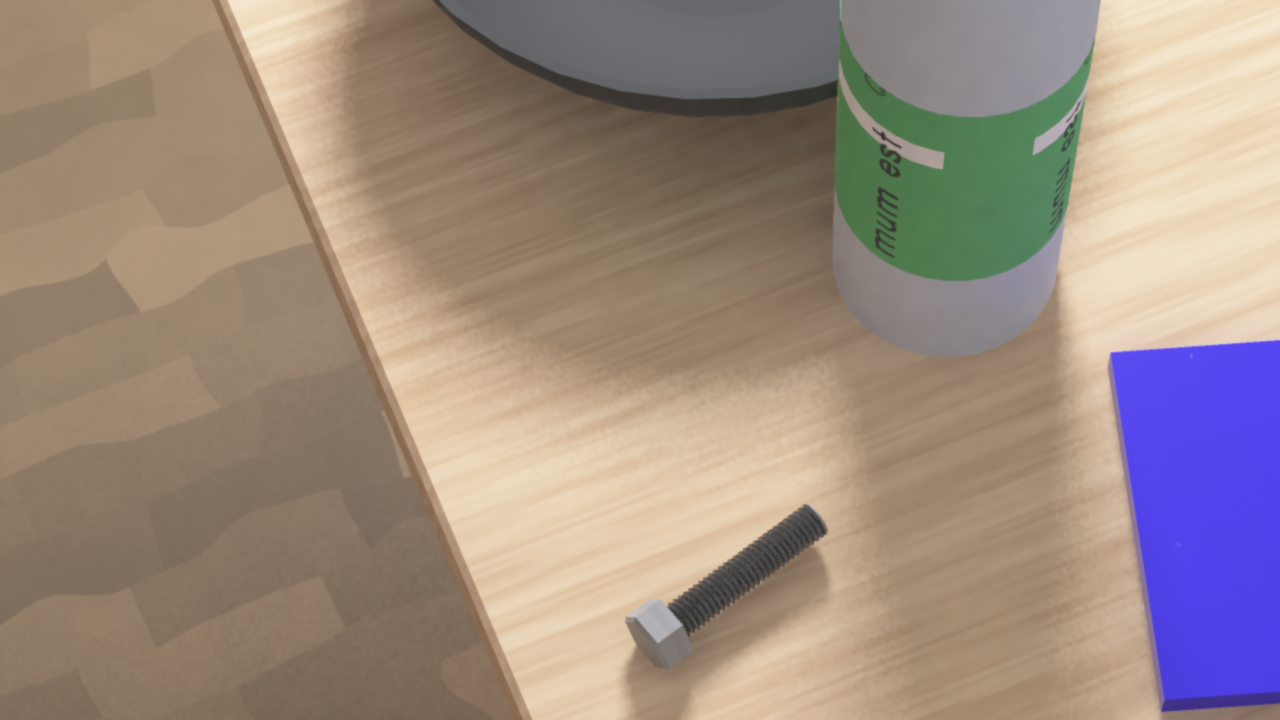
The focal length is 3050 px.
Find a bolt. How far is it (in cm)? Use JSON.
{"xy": [720, 588], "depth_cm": 75.8}
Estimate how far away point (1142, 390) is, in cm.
78.4
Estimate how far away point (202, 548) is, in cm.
178.3
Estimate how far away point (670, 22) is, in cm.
84.9
